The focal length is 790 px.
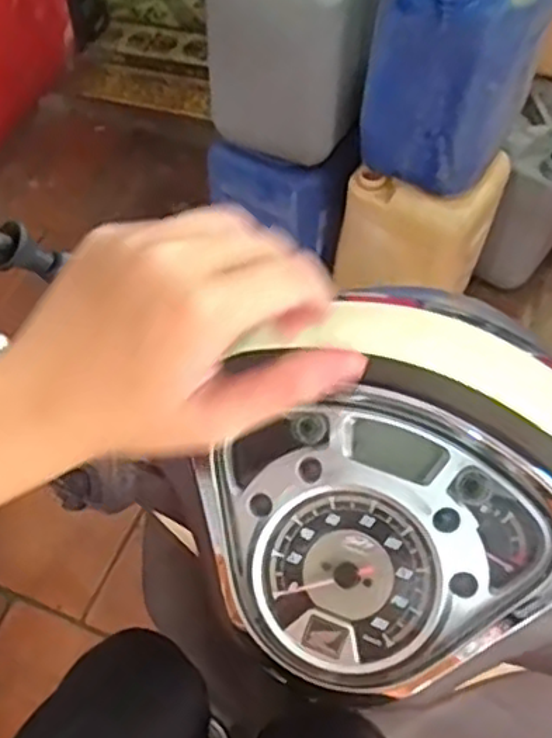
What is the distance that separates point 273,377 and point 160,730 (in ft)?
1.162

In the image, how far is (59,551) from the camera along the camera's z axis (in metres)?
1.668

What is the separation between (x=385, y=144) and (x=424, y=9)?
0.265m

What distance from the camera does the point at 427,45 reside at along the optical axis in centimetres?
130.1

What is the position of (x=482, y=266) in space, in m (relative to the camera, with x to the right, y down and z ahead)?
(0.456, -0.224, 1.837)

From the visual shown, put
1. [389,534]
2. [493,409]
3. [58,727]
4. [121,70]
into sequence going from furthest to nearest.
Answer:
1. [121,70]
2. [58,727]
3. [389,534]
4. [493,409]

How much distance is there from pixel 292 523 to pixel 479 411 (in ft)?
0.372

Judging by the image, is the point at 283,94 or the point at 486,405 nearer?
the point at 486,405

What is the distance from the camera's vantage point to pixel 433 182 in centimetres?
151.6

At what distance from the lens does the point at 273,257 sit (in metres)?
0.299

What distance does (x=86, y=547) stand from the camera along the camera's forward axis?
64.82 inches

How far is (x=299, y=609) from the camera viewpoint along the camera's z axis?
0.408 m

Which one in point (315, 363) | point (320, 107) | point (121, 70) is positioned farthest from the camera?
point (121, 70)

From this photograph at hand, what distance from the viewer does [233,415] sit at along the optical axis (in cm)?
30.0

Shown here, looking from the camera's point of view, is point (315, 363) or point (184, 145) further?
point (184, 145)

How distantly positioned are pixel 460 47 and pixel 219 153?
542mm

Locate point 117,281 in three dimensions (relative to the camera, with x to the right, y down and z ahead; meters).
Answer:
(-0.058, -0.031, 0.285)

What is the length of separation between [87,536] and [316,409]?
1.340 m

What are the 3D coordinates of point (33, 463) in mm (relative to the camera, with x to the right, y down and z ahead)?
(-94, 37, 295)

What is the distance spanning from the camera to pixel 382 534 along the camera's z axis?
1.337 ft

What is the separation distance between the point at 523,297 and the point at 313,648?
5.533ft

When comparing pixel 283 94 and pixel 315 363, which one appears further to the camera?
pixel 283 94

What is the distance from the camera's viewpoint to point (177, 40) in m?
2.614
